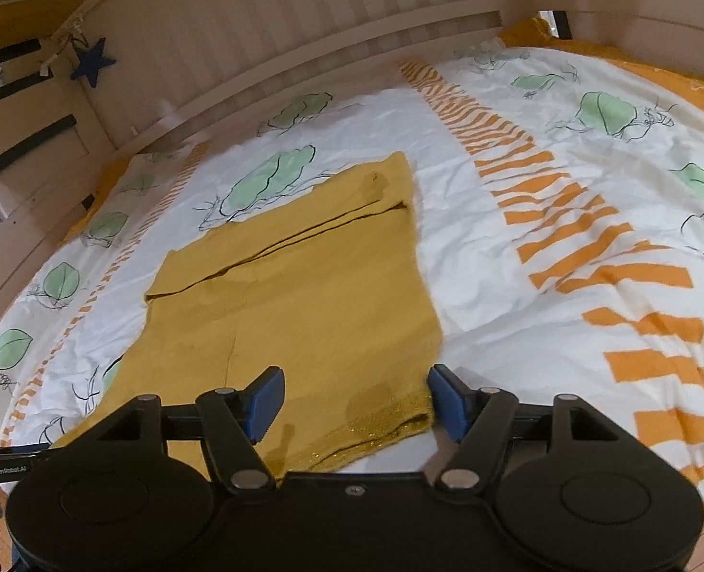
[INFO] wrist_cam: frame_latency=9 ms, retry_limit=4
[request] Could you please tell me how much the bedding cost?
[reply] I'm afraid the photo can't tell me what the bedding cost.
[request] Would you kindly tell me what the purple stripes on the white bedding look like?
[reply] The stripes are orange, not purple.
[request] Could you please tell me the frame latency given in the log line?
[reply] The frame latency in the log line is 9 ms.
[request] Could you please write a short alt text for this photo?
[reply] A robot gripper faces a mustard-yellow piece of fabric lying on a patterned bedspread.
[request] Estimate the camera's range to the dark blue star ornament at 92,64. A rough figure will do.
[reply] Around 1036 mm
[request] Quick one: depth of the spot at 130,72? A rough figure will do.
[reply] Around 1134 mm
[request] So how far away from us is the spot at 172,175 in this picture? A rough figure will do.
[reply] Around 1119 mm
